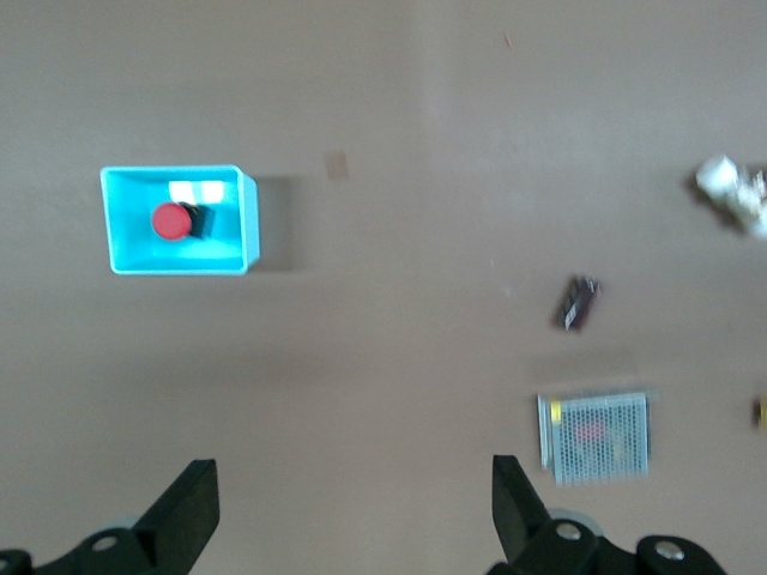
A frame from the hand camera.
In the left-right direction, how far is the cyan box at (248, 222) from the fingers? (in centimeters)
left 13.7 cm

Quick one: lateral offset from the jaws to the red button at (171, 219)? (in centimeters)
left 20.6 cm

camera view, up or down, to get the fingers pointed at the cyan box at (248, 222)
up

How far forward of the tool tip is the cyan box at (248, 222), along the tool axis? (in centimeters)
33.6 cm

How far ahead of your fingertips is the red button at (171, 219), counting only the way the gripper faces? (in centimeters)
30.9 cm

